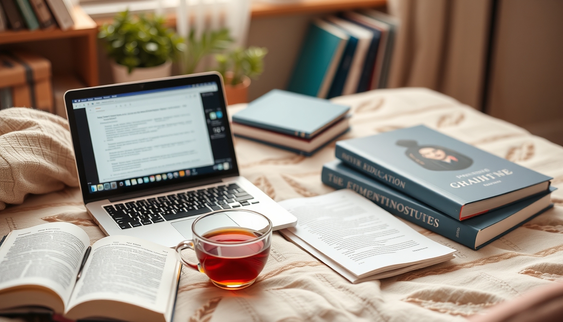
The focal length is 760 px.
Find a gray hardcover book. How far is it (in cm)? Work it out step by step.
Pixel: (442, 171)
Edges: (337, 145), (546, 189)
Size in the image = sqrt((546 - 337)^2 + (189 - 145)^2) = 214 px
True size: about 35.7 cm
Depth = focal length * true size / size in the image = 760 * 35.7 / 214 = 126.8 cm
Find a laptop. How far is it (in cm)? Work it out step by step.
Pixel: (160, 157)
Edges: (67, 112), (295, 222)
Size in the image = sqrt((295 - 67)^2 + (222 - 112)^2) = 253 px
True size: about 42.0 cm
Depth = focal length * true size / size in the image = 760 * 42.0 / 253 = 126.2 cm
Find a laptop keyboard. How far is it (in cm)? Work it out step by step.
Pixel: (178, 206)
Edges: (111, 216), (253, 197)
Size in the image = sqrt((253 - 111)^2 + (216 - 197)^2) = 143 px
True size: about 23.0 cm
Depth = focal length * true size / size in the image = 760 * 23.0 / 143 = 122.2 cm
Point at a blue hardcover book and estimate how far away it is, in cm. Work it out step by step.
Pixel: (433, 216)
Edges: (323, 182), (541, 212)
Size in the image = sqrt((541 - 323)^2 + (212 - 182)^2) = 220 px
True size: about 35.3 cm
Depth = focal length * true size / size in the image = 760 * 35.3 / 220 = 121.9 cm
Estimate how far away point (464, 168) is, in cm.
127.9
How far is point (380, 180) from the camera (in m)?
1.292
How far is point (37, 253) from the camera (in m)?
1.013
